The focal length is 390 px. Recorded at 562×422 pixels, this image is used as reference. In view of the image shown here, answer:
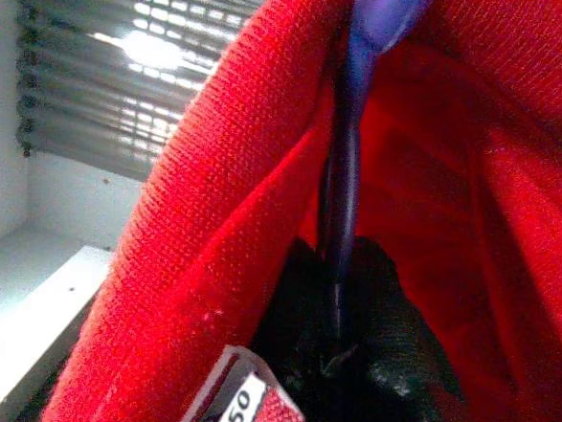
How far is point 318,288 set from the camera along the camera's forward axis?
0.224ft

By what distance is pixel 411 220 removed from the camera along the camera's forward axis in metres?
0.115

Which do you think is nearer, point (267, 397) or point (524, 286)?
point (267, 397)

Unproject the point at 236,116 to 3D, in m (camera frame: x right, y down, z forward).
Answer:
(-0.007, -0.014, 0.058)

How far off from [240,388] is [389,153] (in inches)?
2.91

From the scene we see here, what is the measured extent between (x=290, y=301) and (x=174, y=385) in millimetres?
22

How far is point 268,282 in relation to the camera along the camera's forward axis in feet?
0.205

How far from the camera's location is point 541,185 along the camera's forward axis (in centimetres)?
7.6

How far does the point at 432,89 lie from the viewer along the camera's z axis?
78 mm

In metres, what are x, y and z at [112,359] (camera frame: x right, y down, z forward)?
(-0.025, 0.022, 0.057)

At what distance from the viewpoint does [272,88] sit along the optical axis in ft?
0.188

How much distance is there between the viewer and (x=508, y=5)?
6.2 centimetres

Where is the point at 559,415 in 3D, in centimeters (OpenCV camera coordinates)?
(6.3, 4.7, 8.6)

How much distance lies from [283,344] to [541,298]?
0.063 meters

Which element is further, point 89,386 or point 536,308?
point 536,308

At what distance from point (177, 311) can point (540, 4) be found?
7.4cm

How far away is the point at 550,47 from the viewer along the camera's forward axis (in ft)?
0.207

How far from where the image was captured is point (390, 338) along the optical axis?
60 millimetres

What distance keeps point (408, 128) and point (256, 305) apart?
60 mm

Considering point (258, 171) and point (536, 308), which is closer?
point (258, 171)

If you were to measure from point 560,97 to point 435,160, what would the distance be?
0.118 ft
